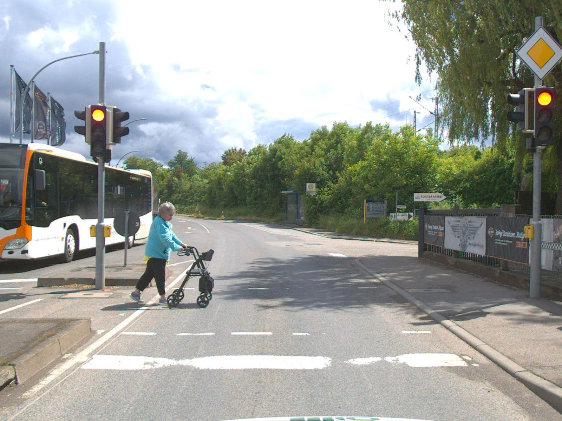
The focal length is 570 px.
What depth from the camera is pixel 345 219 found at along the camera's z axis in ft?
129

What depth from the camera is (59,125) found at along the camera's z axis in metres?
36.3

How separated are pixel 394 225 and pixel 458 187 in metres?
6.07

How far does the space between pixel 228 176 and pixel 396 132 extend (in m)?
47.4

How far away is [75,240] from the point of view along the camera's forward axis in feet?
53.1

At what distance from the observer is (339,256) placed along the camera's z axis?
61.1 ft

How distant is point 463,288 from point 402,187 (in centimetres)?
2640

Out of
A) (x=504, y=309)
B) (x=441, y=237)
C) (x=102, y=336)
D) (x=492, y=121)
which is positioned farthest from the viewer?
(x=492, y=121)

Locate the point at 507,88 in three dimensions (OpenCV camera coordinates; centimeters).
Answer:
(683, -351, 1682)

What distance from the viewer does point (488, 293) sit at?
31.2 feet

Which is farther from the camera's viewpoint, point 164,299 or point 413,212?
point 413,212

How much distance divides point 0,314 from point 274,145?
5645cm

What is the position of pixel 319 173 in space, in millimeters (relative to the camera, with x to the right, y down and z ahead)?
(3151, -2899, 46042)

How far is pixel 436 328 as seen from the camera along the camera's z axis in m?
7.16

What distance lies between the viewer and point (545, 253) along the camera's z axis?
30.4 ft

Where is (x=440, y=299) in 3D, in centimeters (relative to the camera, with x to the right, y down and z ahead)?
(256, 137, 899)

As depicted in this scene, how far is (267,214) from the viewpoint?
65668 millimetres

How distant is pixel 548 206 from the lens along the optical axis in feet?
70.8

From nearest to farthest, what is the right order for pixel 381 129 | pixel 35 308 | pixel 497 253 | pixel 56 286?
pixel 35 308 < pixel 56 286 < pixel 497 253 < pixel 381 129

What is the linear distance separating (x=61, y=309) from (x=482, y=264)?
844cm

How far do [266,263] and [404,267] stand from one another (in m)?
3.89

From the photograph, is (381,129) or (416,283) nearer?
(416,283)

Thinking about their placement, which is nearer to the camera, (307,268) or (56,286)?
(56,286)
